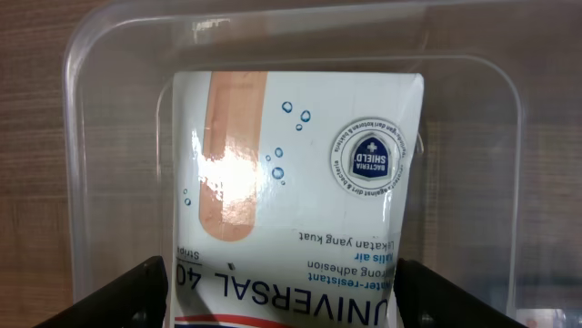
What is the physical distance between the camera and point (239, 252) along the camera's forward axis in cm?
9.1

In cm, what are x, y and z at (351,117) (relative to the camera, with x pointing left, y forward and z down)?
(-1.9, 8.7, -1.3)

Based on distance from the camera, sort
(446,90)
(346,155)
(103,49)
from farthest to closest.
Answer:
(103,49)
(446,90)
(346,155)

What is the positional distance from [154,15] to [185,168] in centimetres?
13.1

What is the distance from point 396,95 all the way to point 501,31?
112mm

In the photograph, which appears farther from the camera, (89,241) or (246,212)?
(89,241)

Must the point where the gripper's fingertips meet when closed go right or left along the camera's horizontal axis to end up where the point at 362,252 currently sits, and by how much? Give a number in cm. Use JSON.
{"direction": "right", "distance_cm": 2.2}

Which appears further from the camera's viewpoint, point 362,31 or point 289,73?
point 362,31

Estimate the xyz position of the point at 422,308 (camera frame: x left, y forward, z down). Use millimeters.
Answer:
(-36, 78, 39)

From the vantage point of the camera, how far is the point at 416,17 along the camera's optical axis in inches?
6.10

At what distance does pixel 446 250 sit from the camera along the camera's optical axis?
0.161 m

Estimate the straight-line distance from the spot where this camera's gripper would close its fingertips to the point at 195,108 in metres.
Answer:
0.060

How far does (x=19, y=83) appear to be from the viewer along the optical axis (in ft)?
0.642

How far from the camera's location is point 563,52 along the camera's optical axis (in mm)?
146

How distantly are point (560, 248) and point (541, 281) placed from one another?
0.066 feet

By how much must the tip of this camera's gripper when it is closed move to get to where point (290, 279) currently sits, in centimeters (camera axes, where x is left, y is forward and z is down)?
(-0.1, -0.6, 0.0)

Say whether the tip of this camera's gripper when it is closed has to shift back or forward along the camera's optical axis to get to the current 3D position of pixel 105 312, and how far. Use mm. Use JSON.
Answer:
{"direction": "back", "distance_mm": 33}

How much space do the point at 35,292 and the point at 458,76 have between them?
30.5 centimetres

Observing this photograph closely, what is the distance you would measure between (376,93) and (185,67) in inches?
5.19

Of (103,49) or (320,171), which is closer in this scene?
(320,171)

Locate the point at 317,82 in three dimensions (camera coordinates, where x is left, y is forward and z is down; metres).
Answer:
(-0.009, 0.089, -0.024)

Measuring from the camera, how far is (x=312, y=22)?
0.536 ft

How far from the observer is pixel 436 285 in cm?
7.3

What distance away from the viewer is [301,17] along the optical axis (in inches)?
6.47

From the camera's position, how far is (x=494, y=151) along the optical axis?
15.4 cm

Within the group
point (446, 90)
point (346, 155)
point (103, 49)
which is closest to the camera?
point (346, 155)
